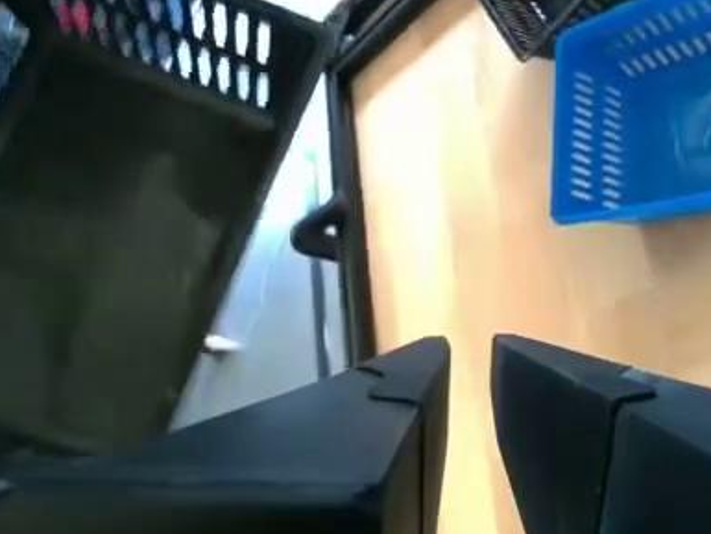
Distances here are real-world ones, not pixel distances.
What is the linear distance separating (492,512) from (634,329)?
0.155 metres

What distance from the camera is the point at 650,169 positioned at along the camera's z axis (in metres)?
0.340

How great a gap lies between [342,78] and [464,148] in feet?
0.768

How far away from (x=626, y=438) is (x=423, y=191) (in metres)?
0.482

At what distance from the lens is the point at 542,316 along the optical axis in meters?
0.390

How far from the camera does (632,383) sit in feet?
0.219

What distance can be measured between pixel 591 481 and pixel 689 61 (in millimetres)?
344

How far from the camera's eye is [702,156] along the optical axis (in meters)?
0.316

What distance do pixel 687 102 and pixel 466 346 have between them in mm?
221

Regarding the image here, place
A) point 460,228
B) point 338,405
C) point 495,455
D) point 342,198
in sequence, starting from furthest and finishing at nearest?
point 342,198, point 460,228, point 495,455, point 338,405

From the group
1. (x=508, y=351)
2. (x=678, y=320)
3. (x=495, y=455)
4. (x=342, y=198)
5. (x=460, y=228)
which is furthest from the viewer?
(x=342, y=198)

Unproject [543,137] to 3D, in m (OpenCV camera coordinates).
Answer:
(0.138, -0.094, 0.425)

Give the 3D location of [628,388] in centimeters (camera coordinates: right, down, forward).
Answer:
(3.1, 1.4, 6.5)

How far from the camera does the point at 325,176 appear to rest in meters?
0.645

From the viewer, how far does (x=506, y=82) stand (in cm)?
47.2

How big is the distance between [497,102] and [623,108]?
5.29 inches

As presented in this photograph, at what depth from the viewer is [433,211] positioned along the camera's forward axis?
1.683 feet

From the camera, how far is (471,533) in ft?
1.307

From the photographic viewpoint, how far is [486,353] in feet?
1.390

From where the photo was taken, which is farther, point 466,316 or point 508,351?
point 466,316

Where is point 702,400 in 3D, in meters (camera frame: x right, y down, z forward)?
(0.037, 0.014, 0.060)

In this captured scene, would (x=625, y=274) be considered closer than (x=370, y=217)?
Yes

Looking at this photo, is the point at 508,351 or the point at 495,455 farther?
the point at 495,455
